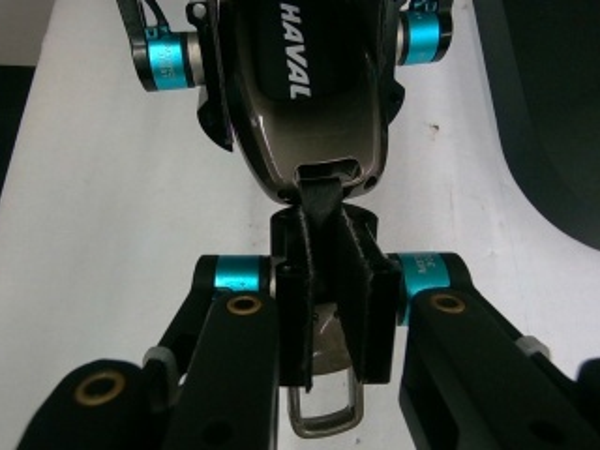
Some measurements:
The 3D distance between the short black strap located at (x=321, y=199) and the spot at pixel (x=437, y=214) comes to 7.2 inches.
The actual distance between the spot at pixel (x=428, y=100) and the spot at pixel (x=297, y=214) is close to 8.9 inches.
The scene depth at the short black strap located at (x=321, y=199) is 3.5 inches.
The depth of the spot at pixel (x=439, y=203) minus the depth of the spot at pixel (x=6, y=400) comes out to 2.8 inches.
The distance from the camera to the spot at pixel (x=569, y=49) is 12.5 inches.
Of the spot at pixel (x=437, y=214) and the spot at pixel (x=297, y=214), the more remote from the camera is the spot at pixel (x=437, y=214).
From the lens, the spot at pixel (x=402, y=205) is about 9.9 inches away.
